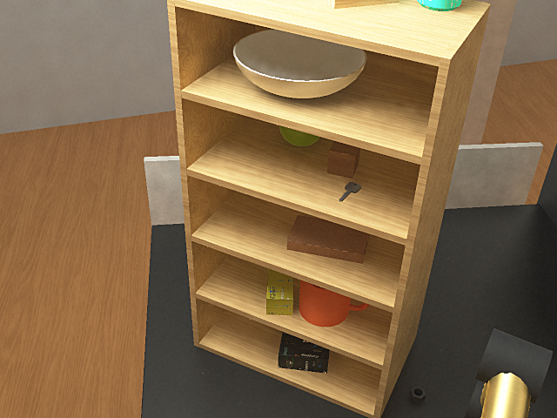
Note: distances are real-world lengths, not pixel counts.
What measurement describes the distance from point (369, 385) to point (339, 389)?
0.058m

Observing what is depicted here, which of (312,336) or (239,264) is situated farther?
(239,264)

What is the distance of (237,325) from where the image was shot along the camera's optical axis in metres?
1.302

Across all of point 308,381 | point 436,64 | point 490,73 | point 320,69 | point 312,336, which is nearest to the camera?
point 436,64

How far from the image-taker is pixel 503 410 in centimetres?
78.7

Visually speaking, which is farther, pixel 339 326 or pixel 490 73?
pixel 490 73

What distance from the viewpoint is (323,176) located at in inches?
39.86

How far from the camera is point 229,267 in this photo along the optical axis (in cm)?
123.8

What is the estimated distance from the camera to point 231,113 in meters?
1.099

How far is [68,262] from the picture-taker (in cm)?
261.3

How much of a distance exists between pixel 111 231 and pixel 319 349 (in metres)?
1.774

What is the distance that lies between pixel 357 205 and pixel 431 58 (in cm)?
28.3

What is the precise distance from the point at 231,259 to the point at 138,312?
4.105ft

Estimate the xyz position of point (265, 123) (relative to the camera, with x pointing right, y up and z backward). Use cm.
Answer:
(-2.4, 15.4, -114.6)

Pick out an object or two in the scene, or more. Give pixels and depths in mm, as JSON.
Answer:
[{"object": "key", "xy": [350, 189], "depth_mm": 979}, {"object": "bowl", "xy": [298, 64], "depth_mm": 1010}, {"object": "block", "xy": [343, 159], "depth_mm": 995}, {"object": "box", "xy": [327, 239], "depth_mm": 1067}]

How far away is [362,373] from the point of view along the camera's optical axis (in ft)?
3.965

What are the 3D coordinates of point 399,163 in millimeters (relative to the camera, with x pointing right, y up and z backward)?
(201, 76, -1051)

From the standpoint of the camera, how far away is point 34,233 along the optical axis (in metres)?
2.754
